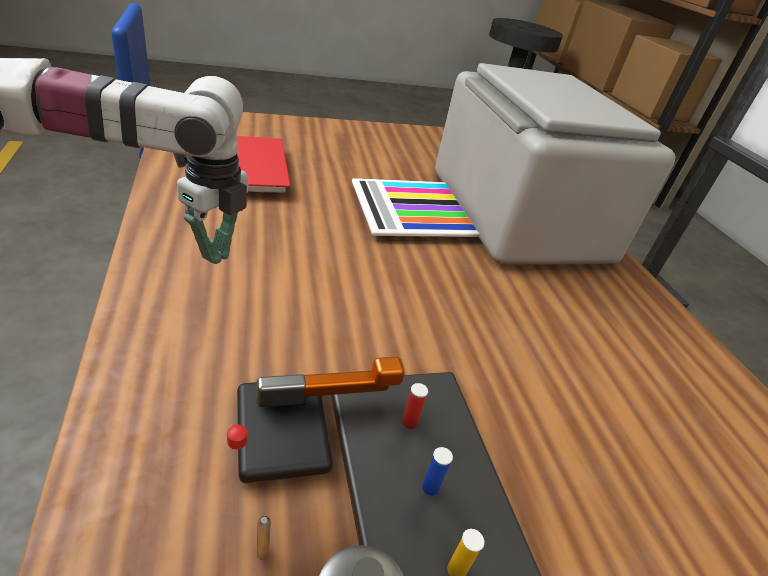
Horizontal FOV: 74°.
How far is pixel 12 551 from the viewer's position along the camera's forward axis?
129.2 cm

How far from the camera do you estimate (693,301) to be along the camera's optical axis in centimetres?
274.5

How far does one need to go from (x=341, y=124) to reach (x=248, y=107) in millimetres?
2282

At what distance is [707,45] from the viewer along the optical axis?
2.922 meters

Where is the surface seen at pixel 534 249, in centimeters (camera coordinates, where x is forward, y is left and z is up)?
(130.3, -38.5, 9.8)

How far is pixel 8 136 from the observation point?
2.950 meters

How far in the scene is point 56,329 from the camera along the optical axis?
1882 mm

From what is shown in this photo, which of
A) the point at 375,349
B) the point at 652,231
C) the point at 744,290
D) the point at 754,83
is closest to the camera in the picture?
the point at 375,349

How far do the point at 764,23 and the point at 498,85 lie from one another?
102.93 inches

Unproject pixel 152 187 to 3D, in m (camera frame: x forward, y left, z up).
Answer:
(1.359, 0.617, 0.268)

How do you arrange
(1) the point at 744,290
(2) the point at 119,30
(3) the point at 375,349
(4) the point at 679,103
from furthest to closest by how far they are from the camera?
(4) the point at 679,103, (1) the point at 744,290, (2) the point at 119,30, (3) the point at 375,349

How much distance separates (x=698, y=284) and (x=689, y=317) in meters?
1.906

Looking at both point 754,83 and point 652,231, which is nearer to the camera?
point 754,83

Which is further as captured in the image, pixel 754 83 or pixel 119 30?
pixel 754 83

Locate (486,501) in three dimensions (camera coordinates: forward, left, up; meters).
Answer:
(0.771, -0.155, -0.323)

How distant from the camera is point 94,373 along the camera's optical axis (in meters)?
0.863

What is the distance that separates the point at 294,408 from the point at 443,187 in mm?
961

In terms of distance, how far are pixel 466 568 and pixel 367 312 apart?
0.560 m

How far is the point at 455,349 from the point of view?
1054mm

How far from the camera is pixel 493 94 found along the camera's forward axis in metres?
1.337

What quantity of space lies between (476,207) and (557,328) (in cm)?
41.9

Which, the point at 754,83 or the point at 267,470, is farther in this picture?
the point at 754,83

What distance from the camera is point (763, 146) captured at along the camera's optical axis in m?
2.080
